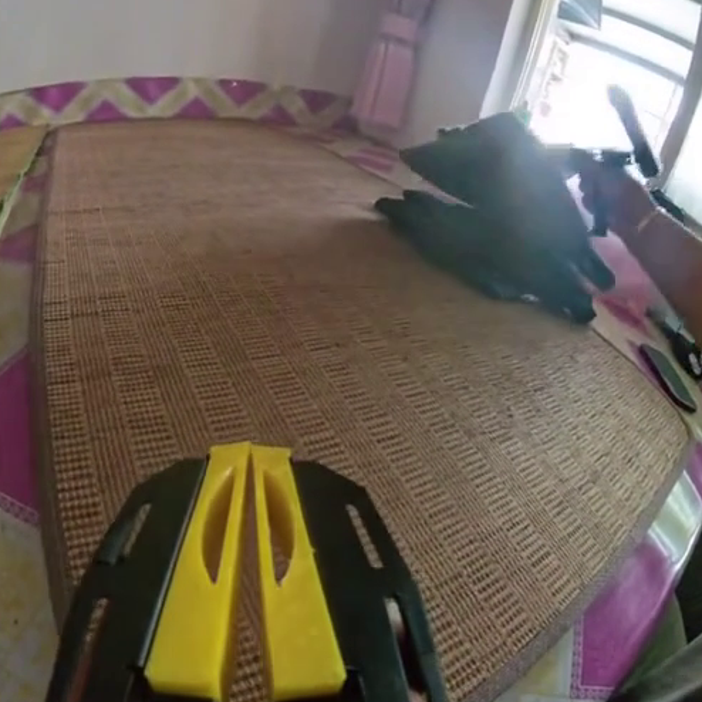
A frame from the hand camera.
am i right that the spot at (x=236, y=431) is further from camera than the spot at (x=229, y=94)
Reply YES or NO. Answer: NO
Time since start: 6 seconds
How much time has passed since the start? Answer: 6 seconds
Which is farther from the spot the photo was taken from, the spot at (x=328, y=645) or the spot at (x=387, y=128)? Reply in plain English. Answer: the spot at (x=387, y=128)
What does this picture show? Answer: A yellow and black gripper points over a brown woven mat on a purple-patterned cover, while an arm at the right is near some dark crumpled material in front of a window.
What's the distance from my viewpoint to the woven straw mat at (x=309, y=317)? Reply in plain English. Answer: Close to 20.4 inches.
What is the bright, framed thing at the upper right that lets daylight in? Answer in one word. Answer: Window
